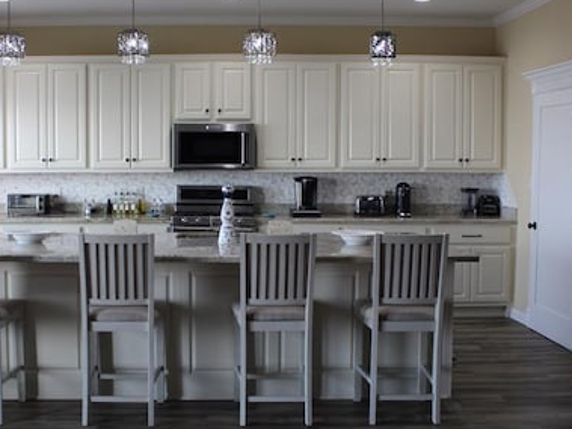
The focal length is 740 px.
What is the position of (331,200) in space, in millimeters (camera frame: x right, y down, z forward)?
(455, -147, 7614)

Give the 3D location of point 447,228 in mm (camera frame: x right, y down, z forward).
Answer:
(1508, 133, 7107)

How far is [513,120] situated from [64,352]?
479 cm

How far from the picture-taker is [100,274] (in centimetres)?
397

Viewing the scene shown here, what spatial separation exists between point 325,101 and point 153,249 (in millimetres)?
3633

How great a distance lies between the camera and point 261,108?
23.4ft

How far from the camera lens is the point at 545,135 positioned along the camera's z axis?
21.3 feet

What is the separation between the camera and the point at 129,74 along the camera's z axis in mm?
7025

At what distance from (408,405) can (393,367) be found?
0.77ft

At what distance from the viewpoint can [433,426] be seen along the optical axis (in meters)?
4.21

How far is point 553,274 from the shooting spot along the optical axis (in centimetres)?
634

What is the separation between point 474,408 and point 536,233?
8.45ft

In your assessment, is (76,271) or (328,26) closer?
(76,271)

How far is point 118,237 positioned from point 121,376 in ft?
2.82

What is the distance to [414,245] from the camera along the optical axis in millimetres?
4111

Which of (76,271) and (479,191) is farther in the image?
(479,191)

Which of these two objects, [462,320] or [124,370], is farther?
[462,320]

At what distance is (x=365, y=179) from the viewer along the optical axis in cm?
763

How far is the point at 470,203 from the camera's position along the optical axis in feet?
25.0

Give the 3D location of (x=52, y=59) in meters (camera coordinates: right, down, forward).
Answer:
(-2.24, -1.48, 6.95)

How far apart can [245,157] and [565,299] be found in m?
3.04
